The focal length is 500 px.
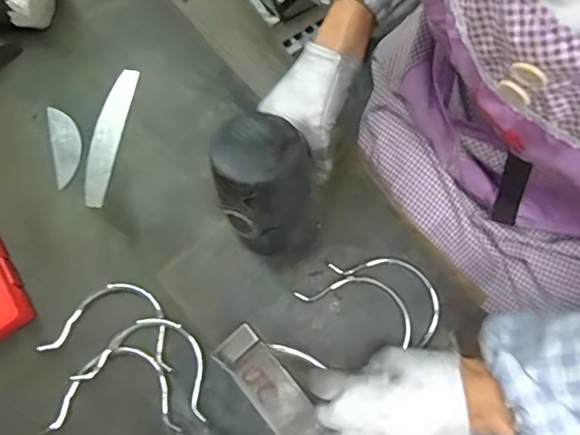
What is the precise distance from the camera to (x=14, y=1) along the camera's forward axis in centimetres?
56.1

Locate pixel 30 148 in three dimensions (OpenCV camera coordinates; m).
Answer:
(-0.284, -0.077, 0.580)

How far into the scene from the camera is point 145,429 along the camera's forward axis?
0.47m

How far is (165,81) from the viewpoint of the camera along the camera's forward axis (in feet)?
1.86

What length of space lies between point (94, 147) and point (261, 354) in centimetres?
28.8

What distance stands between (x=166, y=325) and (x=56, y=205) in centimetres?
18.4

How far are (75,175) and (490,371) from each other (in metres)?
0.45

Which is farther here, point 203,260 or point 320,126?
point 203,260

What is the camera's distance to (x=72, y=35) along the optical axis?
610 millimetres

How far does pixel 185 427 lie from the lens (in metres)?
0.46

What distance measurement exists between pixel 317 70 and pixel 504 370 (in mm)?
262

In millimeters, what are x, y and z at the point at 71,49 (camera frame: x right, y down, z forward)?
(-253, -198, 604)

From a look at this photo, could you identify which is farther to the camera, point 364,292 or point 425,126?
point 425,126

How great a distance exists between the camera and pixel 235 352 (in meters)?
0.46

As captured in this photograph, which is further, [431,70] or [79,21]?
[79,21]

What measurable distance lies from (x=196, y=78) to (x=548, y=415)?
460mm

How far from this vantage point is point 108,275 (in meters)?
0.51

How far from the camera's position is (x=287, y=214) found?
37.9cm

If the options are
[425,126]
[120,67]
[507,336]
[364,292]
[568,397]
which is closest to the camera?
[568,397]

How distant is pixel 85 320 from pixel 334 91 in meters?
0.32

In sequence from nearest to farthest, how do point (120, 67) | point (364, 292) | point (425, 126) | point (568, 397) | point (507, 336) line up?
point (568, 397) < point (507, 336) < point (364, 292) < point (425, 126) < point (120, 67)

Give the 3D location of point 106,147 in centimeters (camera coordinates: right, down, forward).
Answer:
(-19.5, -7.6, 55.6)

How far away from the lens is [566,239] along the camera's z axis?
492 millimetres
